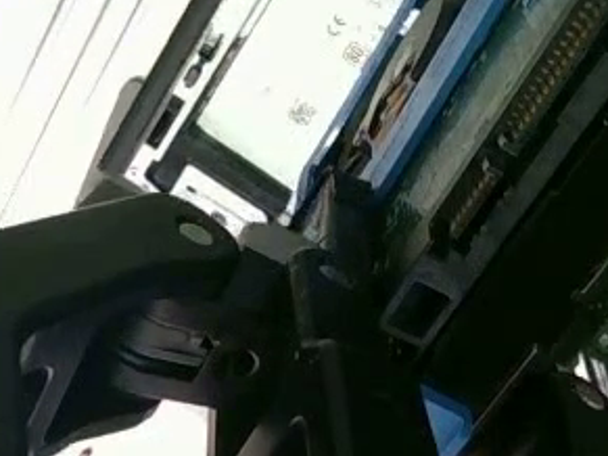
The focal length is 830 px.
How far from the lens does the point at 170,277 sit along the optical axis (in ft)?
0.350

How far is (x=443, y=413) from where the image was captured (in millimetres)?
126

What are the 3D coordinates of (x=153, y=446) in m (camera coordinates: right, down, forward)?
(-0.121, 0.177, 0.667)

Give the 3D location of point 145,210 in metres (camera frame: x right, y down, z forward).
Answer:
(-0.021, -0.002, 0.115)

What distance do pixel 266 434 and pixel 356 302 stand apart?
0.024 meters

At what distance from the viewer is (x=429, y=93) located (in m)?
0.155

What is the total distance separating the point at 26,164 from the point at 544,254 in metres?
0.510

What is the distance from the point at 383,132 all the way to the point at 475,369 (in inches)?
2.70

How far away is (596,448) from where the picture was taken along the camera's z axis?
0.109 m

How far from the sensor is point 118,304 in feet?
0.329

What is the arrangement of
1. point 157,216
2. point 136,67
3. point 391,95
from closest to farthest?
point 157,216 < point 391,95 < point 136,67

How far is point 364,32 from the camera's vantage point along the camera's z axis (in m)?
0.347

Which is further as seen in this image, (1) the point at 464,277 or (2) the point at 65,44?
(2) the point at 65,44

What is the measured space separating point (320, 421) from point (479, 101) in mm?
66

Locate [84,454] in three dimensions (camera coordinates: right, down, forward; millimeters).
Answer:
(-180, 187, 682)

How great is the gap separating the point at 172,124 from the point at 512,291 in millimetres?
265

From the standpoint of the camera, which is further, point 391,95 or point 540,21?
point 391,95

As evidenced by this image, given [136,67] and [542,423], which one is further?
[136,67]

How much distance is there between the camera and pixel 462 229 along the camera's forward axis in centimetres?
12.3

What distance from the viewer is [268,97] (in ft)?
1.197

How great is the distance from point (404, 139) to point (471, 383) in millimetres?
51

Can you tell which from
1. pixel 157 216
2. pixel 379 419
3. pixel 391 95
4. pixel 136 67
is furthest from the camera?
pixel 136 67

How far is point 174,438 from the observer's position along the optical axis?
2.161 feet
